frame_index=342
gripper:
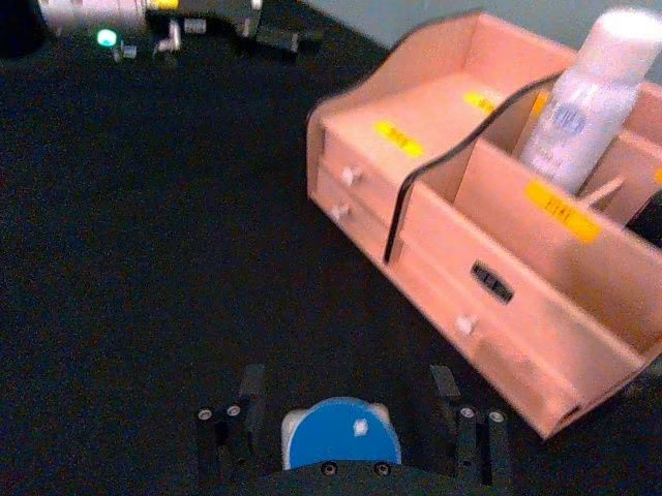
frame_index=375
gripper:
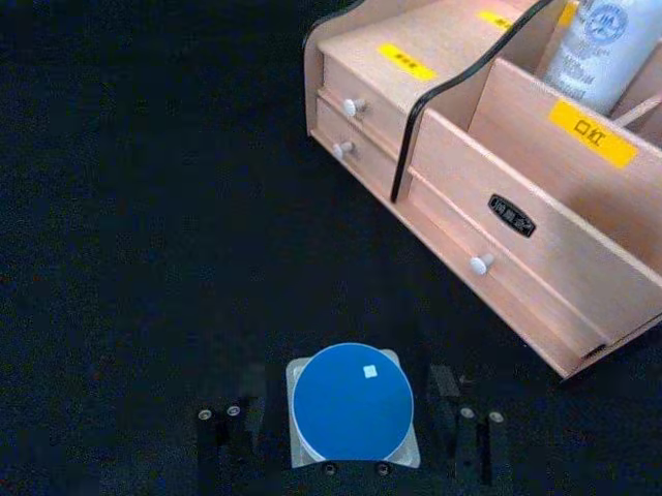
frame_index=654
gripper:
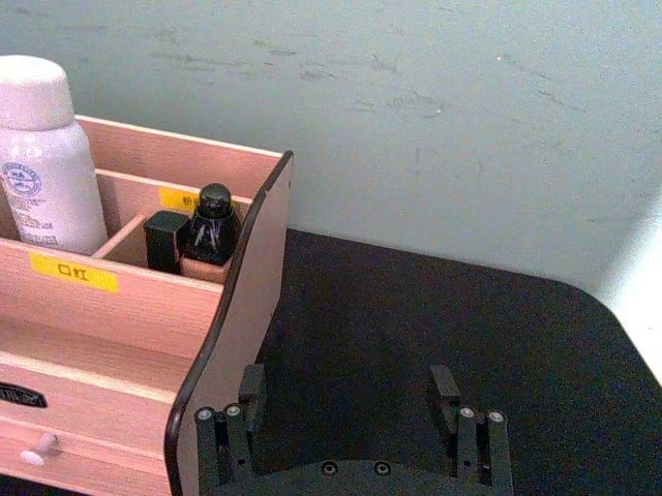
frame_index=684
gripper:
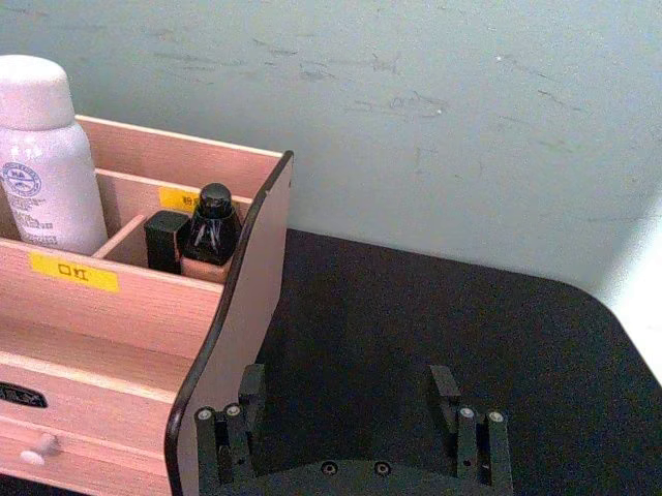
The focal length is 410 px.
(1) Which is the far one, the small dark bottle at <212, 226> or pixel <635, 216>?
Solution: The more distant is pixel <635, 216>.
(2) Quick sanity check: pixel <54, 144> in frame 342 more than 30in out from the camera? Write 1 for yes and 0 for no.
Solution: 0
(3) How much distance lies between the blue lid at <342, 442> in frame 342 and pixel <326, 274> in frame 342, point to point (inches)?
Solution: Best guess: 6.1in.
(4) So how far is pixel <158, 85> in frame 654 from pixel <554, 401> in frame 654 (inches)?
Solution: The distance is about 17.8in.
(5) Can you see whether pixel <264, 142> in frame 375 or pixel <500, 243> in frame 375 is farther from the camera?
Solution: Pixel <264, 142> in frame 375 is the farther one.
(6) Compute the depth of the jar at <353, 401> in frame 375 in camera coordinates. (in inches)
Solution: Close to 7.1in.
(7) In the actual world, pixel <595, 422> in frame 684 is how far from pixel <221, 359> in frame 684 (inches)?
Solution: It's about 11.3in.
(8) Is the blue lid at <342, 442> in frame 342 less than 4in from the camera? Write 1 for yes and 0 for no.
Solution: 0
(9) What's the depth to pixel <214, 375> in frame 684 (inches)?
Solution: Around 7.8in.
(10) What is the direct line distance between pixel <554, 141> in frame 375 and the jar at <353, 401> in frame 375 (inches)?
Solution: Around 7.6in, point to point.
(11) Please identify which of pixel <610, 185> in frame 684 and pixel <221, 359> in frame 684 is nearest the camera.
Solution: Should be pixel <221, 359> in frame 684.
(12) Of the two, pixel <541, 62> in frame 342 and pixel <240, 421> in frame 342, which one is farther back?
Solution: Probably pixel <541, 62> in frame 342.
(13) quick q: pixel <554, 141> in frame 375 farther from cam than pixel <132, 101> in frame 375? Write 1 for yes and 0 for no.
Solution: 0
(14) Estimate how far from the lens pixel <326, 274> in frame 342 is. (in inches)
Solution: That's 13.1in.
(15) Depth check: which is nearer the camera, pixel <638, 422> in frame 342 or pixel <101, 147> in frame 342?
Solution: Pixel <638, 422> in frame 342, I think.
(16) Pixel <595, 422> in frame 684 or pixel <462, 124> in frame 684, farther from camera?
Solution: Pixel <462, 124> in frame 684 is the farther one.
